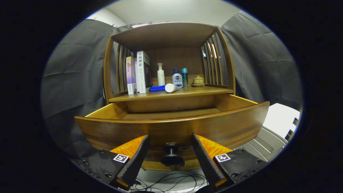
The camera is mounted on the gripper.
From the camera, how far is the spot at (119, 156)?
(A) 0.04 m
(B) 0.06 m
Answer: (B)
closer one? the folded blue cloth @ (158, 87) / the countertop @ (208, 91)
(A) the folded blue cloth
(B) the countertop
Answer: (B)
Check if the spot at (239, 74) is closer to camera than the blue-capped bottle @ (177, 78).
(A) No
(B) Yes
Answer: (A)
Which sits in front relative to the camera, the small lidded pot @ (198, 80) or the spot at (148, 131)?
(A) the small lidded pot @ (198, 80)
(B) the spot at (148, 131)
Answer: (B)
